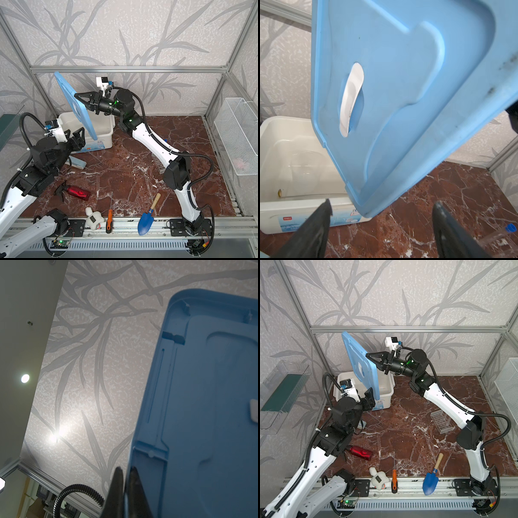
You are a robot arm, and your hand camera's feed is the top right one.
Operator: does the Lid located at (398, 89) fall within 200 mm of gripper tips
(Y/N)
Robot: Y.
